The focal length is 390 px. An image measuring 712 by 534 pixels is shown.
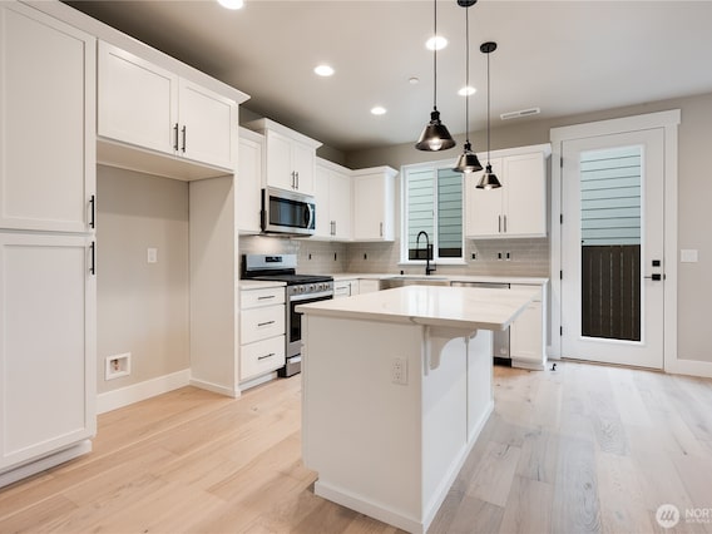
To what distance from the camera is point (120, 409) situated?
9.81ft

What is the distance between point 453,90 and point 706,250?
289 cm

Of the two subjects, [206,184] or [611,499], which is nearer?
[611,499]

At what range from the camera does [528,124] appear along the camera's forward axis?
445cm

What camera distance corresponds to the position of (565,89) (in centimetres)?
357

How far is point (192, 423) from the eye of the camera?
2742 mm

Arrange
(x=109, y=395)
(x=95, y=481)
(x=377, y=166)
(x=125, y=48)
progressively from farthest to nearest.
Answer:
(x=377, y=166)
(x=109, y=395)
(x=125, y=48)
(x=95, y=481)

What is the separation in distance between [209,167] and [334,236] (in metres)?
2.14

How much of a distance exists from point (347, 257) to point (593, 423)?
150 inches

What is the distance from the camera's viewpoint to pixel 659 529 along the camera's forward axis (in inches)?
62.6

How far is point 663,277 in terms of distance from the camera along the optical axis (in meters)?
3.81

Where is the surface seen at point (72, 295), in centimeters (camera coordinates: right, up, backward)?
(-156, -15, -219)

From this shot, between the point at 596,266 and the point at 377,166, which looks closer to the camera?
the point at 596,266

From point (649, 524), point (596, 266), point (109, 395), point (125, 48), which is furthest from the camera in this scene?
point (596, 266)

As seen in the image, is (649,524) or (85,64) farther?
(85,64)

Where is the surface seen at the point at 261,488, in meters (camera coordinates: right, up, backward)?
(-0.47, -1.10, -1.95)

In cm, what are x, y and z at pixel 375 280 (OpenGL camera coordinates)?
(24, -16, -479)

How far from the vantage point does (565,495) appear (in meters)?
1.82

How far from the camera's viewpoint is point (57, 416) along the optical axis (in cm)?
214

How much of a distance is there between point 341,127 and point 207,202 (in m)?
2.09

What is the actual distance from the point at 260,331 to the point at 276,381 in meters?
0.55

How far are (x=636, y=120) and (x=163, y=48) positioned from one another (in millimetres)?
4424

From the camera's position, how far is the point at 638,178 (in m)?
3.92
